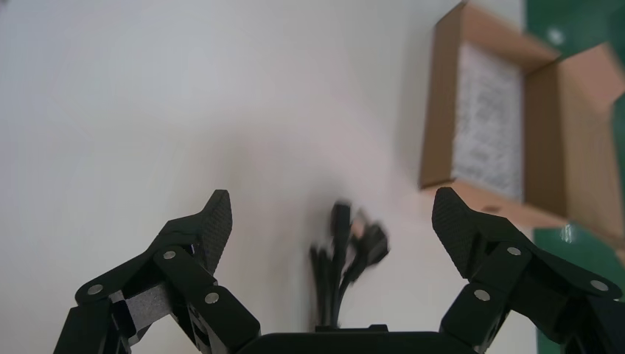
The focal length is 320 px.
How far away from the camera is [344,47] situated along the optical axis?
1.177 feet

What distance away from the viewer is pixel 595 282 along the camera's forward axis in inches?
3.47

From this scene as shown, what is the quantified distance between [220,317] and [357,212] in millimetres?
257

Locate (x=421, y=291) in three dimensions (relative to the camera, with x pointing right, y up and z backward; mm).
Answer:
(113, -117, -338)

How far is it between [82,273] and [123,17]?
204 millimetres

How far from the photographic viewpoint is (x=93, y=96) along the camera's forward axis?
9.55 inches

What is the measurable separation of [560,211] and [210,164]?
40.4cm

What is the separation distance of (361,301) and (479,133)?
0.867 feet

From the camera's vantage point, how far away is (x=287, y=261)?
0.283 meters

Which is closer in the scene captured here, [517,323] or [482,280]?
[482,280]

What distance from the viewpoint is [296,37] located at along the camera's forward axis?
13.14 inches

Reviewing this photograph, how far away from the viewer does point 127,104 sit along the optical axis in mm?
252

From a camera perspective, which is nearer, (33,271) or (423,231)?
(33,271)

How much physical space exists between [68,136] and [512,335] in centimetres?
48.3

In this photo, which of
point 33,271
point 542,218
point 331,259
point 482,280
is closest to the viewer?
point 482,280

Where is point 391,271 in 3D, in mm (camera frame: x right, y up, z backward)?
(79, -93, -327)

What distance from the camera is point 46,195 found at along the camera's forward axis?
219 millimetres

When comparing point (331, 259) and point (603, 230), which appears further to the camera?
point (603, 230)

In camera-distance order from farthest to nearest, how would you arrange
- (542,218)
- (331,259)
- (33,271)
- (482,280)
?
(542,218) → (331,259) → (33,271) → (482,280)

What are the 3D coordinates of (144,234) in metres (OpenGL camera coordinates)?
(-0.127, -0.041, -0.240)

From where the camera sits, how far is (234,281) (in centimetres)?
26.0

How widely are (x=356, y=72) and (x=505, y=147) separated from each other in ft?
0.761

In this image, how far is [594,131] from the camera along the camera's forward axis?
1.566 feet
